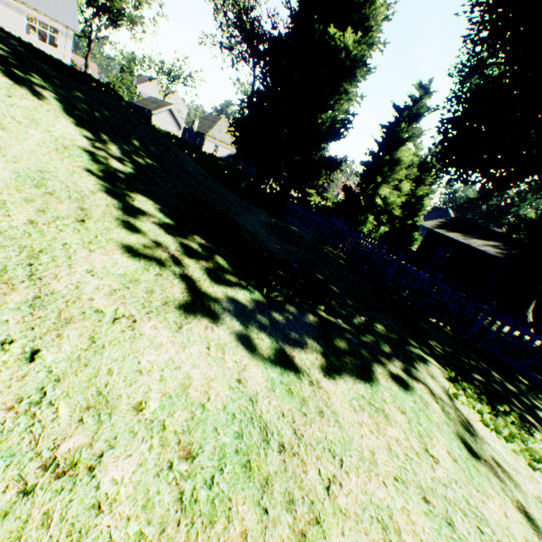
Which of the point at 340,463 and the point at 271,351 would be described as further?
the point at 271,351

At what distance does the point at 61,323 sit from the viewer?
151cm

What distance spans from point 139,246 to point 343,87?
2950cm

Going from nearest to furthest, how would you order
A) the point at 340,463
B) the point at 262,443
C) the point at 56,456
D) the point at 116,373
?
1. the point at 56,456
2. the point at 116,373
3. the point at 262,443
4. the point at 340,463

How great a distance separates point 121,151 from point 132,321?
4.12 metres

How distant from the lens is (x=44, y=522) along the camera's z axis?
89 centimetres

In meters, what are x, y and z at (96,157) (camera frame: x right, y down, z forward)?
(-2.51, -1.64, 3.91)

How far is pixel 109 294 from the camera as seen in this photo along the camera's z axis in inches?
73.5

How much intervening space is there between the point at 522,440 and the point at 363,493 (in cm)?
323

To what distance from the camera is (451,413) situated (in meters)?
2.94

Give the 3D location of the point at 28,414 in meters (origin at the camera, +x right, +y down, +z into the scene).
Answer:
(-0.98, 0.58, 1.10)

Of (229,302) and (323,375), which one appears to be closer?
(323,375)

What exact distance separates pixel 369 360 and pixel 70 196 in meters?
3.59

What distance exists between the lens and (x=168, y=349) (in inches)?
67.9

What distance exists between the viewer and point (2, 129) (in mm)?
2953

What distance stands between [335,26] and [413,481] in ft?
109

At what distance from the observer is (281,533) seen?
1222 mm

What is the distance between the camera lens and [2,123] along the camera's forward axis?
3029 mm

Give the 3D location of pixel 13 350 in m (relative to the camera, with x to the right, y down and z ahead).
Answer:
(-1.20, 0.37, 1.27)

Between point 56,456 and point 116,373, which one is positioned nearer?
point 56,456

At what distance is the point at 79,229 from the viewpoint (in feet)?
7.81

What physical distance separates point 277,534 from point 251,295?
2.05 meters

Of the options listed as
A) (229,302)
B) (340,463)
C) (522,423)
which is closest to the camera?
(340,463)
